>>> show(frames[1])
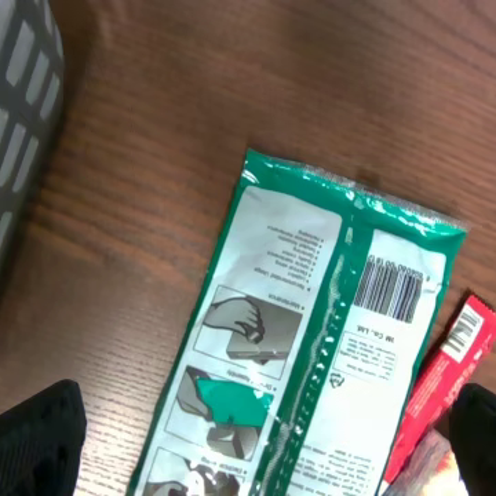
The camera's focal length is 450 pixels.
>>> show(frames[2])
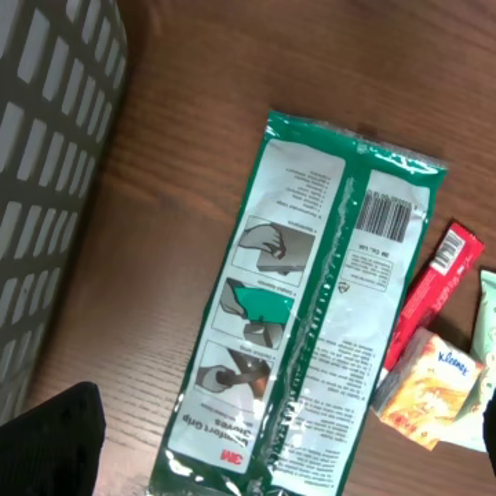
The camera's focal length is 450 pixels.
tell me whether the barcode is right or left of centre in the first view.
right
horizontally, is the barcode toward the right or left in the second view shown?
right
